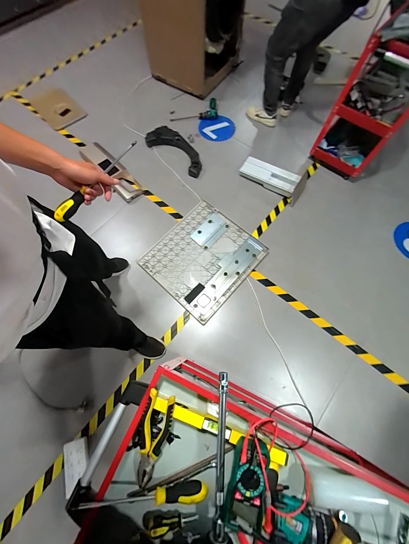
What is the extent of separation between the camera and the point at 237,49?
1.622m

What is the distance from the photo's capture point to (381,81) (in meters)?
1.255

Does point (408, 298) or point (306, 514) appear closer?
point (306, 514)

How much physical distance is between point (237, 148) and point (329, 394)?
1575 mm

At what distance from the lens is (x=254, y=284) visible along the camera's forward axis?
1303 mm

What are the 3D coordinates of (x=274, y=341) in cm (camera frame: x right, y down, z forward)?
(37.0, 36.1, 122.5)

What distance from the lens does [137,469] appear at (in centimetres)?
48.7

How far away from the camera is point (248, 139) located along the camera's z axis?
5.263ft

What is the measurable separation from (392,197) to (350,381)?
128.0 centimetres

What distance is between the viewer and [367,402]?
1078mm

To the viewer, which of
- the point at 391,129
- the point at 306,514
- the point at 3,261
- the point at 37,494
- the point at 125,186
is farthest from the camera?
the point at 125,186

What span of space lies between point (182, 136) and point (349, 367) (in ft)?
5.810

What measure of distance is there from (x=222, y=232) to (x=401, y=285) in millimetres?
1004

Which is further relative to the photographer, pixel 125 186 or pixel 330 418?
pixel 125 186

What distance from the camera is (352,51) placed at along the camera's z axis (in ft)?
5.613

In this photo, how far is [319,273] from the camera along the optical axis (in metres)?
1.312

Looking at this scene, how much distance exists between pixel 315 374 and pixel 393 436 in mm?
358

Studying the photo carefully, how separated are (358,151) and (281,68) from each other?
710mm

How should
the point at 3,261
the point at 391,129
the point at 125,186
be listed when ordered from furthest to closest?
the point at 125,186, the point at 391,129, the point at 3,261

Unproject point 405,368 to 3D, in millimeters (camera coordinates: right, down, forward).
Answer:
(995, 468, 1157)

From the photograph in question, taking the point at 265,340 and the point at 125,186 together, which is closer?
the point at 265,340

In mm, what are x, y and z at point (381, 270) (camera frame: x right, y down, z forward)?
(972, -17, 1254)

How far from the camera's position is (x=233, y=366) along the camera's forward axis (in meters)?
1.182
